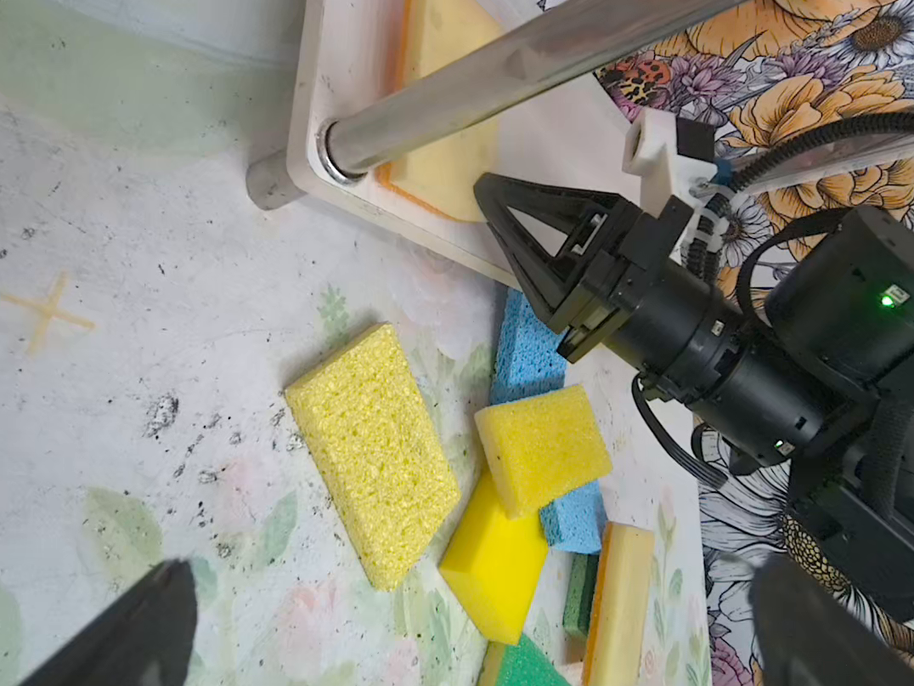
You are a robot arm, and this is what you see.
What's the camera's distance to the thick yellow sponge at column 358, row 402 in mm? ~318 mm.
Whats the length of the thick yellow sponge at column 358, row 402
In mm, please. ~123 mm.
